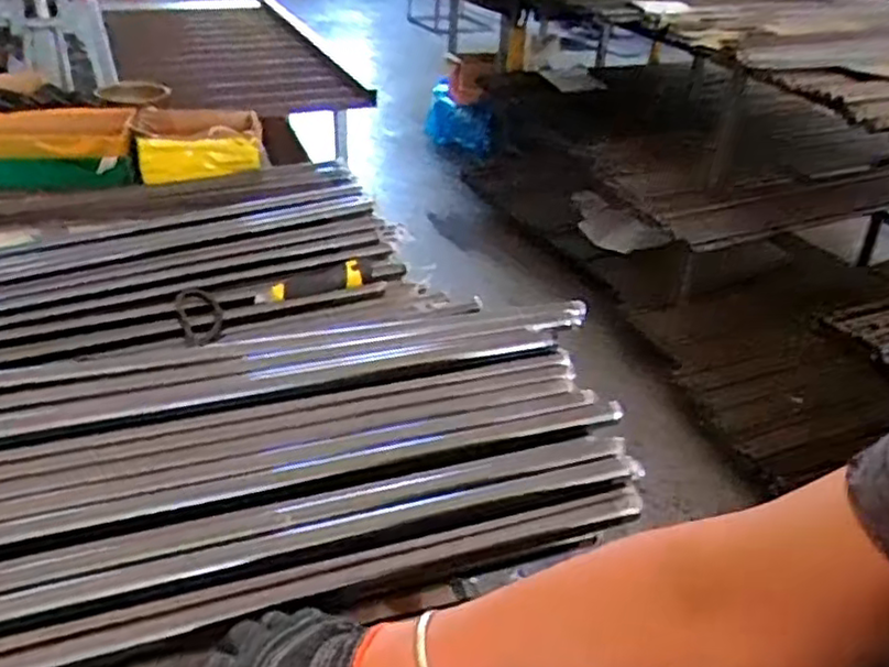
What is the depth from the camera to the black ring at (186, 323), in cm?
93.7
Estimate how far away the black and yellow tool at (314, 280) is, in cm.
99.6
